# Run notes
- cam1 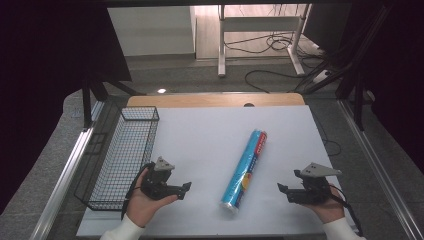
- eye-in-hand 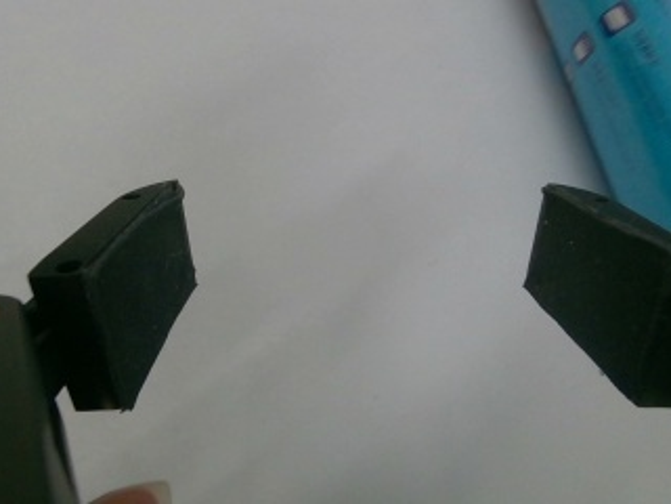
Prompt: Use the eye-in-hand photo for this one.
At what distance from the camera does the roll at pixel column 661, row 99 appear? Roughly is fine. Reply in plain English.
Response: It's roughly 7in from the lens.

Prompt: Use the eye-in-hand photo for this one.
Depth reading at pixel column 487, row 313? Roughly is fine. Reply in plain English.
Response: Somewhere near 7in.

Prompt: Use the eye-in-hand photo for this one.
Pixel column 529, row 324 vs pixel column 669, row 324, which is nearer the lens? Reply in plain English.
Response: Closer: pixel column 669, row 324

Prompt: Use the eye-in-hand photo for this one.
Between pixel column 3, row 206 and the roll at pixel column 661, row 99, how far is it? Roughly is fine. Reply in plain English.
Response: That's roughly 10in.

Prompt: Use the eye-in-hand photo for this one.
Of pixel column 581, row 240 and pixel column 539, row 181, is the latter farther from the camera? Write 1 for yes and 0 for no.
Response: 1

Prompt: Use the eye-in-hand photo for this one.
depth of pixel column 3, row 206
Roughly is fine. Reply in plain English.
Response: Maybe 7in.

